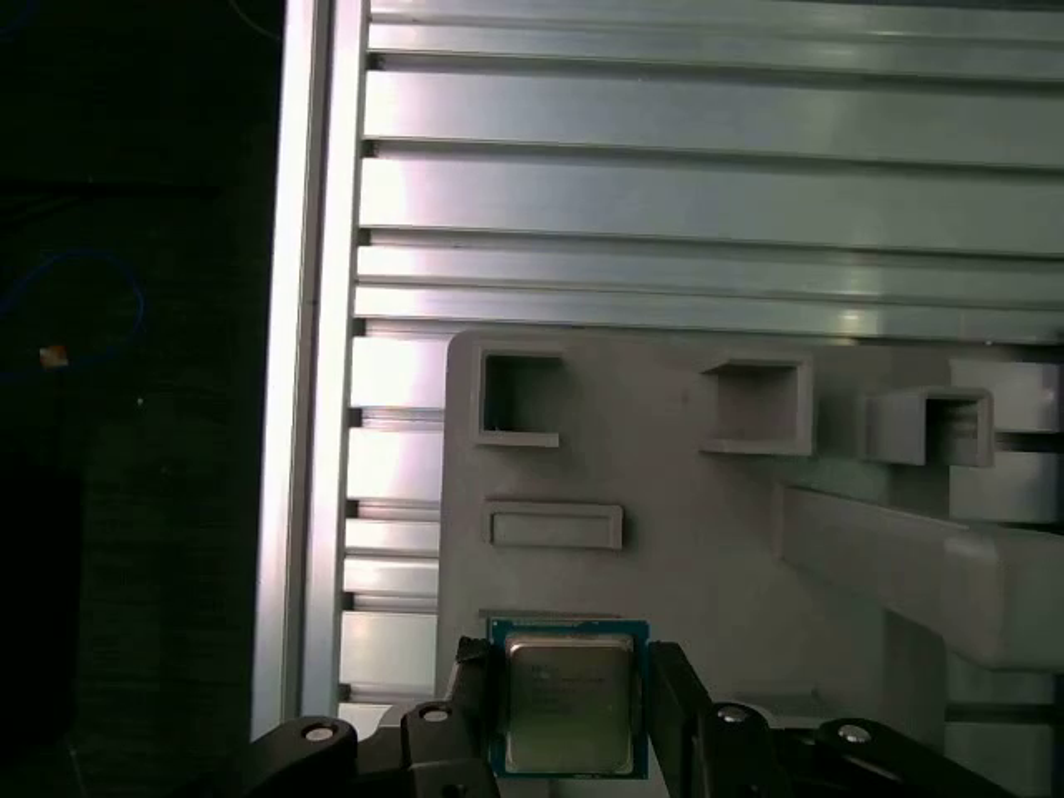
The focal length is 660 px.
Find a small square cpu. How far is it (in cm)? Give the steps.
Position in the image: (571, 722)
Edge pixels: (502, 698), (640, 698)
Size in pixels = 640 - 502 = 138 px
Actual size ~ 3.1 cm
Distance from the camera = focal length * actual size / size in pixels = 660 * 3.1 / 138 = 14.8 cm
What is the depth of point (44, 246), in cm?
113.6
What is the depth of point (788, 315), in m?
0.290
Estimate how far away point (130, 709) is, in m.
1.112
